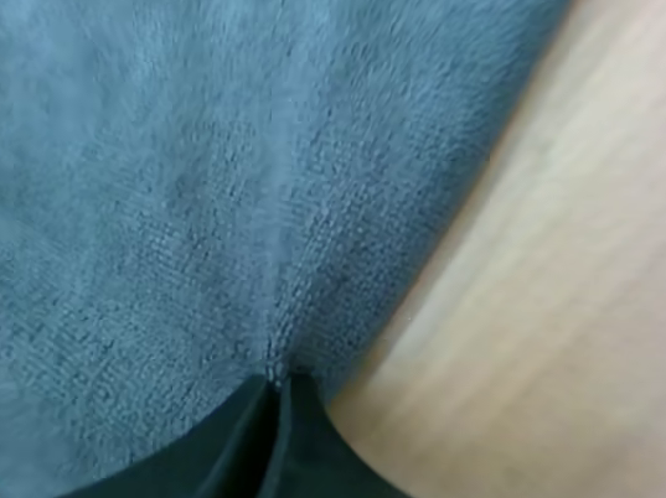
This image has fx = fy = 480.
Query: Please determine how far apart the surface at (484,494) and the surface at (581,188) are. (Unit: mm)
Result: 75 millimeters.
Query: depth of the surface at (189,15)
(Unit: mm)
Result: 147 millimeters.
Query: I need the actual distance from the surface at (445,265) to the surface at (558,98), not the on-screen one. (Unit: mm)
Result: 49 millimeters.
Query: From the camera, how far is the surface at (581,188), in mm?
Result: 112 millimeters.
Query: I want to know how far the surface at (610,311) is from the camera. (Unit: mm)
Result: 106 millimeters.
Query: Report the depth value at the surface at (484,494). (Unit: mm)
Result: 109 millimeters.
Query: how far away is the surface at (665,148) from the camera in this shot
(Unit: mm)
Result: 107 millimeters.
